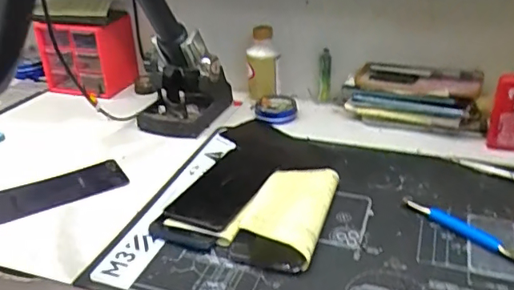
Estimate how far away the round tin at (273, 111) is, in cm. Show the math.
Opposite edges: (254, 110), (298, 109)
True span ~ 6.7 cm
Apparent span = sqrt((298 - 254)**2 + (110 - 109)**2) = 44 px
Focal length ~ 510 px
Distance from the camera = focal length * true span / apparent span = 510 * 6.7 / 44 = 77.7 cm
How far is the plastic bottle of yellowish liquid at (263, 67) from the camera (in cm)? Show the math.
Opposite edges: (261, 24), (265, 96)
True span ~ 11.2 cm
Apparent span = sqrt((265 - 261)**2 + (96 - 24)**2) = 72 px
Distance from the camera = focal length * true span / apparent span = 510 * 11.2 / 72 = 79.3 cm
